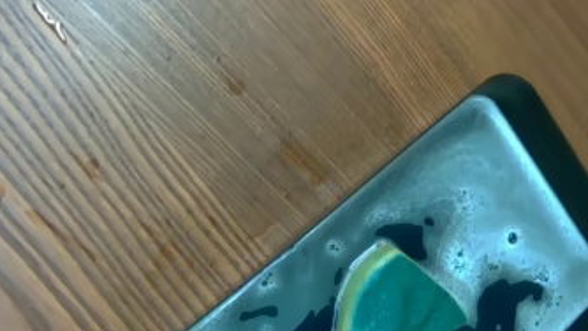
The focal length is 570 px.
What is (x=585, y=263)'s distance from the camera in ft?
1.22

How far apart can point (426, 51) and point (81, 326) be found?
25.8 centimetres

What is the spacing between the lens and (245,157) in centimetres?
33.7

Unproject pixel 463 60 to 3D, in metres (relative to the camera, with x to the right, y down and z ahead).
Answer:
(0.112, -0.069, 0.368)

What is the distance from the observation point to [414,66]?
0.36m

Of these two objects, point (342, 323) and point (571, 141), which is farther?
point (571, 141)

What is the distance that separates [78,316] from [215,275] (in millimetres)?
74

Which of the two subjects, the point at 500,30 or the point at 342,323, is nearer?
the point at 342,323

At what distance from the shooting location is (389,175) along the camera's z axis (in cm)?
35.0

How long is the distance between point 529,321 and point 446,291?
77 mm

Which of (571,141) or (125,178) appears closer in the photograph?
(125,178)

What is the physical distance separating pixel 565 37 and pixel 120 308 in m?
0.34

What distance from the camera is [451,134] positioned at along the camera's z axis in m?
0.36

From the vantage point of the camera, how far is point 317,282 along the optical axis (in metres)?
0.34

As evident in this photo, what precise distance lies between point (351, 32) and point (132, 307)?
20.4 centimetres

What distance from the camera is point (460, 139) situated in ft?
1.18

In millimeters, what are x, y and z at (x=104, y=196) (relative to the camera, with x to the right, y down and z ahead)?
(-101, 17, 322)

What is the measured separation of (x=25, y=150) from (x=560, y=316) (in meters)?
0.34

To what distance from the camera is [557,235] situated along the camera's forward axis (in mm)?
370

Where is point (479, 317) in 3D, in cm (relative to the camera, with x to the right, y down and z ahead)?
(12.1, 9.9, 35.7)

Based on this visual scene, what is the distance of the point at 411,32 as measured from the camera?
361 mm
